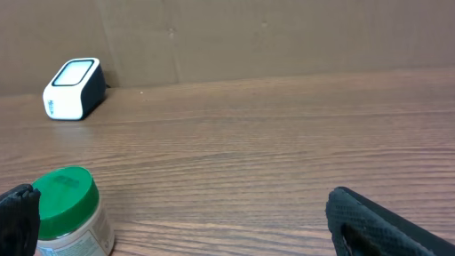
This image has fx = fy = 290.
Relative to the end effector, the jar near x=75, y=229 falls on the left.
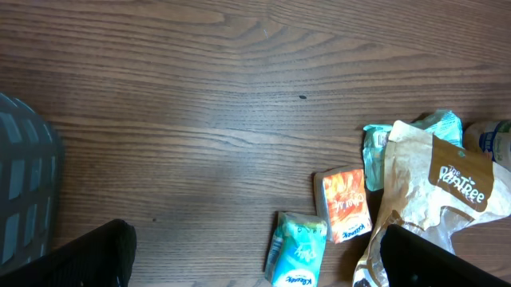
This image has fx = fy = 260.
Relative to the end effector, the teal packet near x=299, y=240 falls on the right.
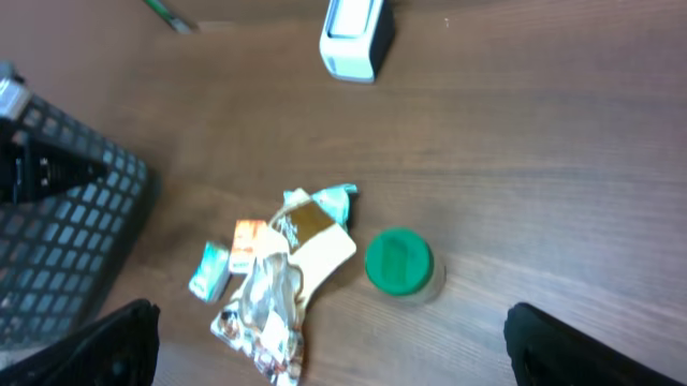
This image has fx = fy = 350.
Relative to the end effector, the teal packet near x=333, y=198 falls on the left.
